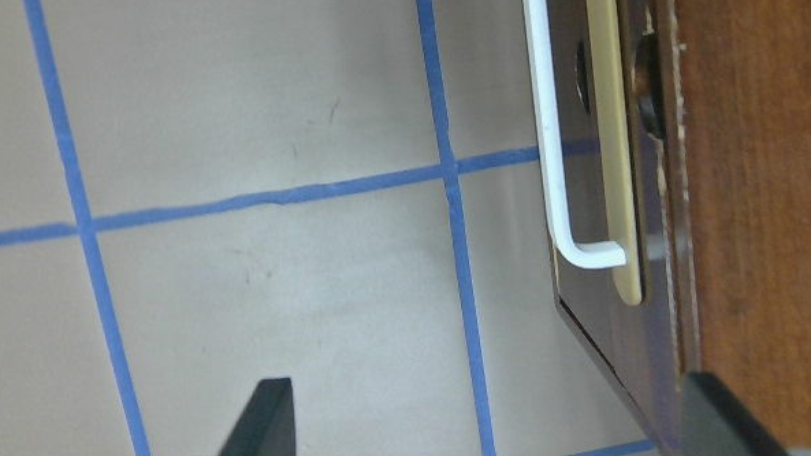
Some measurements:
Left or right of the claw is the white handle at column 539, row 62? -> right
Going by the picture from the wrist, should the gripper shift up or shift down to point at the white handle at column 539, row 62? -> up
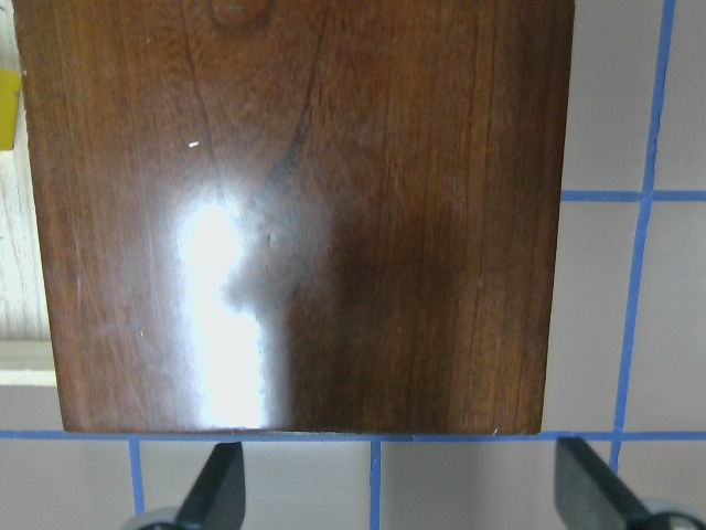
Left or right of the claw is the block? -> left
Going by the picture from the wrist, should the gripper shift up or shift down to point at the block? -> up
